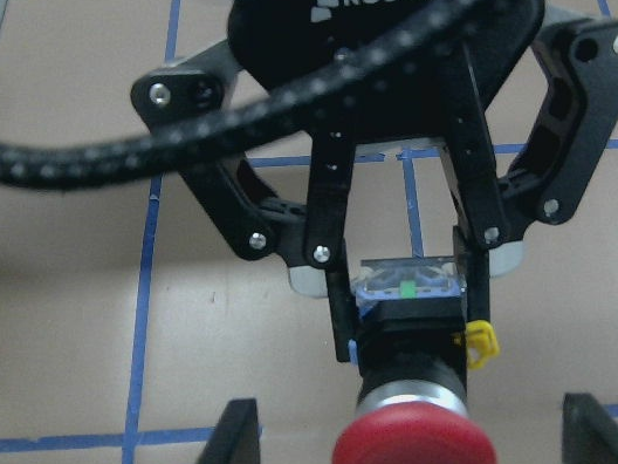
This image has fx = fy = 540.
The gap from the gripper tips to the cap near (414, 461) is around 36 millimeters.
